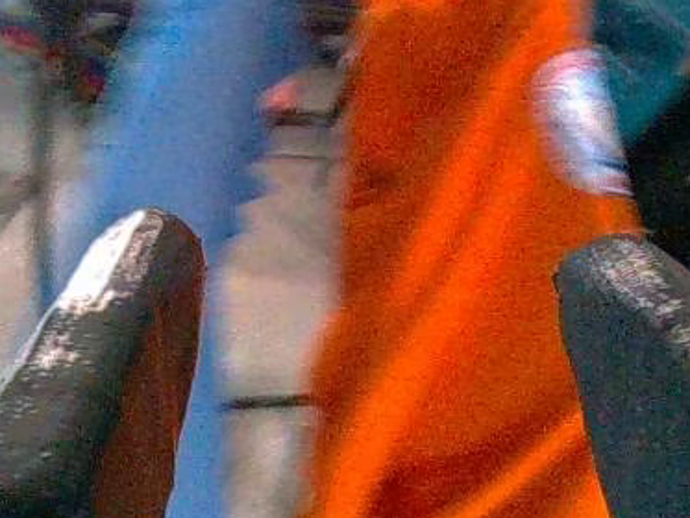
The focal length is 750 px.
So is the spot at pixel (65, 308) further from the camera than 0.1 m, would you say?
no
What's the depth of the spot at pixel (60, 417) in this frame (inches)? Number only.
2.4
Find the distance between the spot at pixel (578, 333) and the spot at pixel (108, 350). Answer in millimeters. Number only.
58
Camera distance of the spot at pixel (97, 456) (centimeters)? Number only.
6.0
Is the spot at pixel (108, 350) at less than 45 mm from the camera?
no
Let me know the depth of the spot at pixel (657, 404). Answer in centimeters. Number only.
7.6
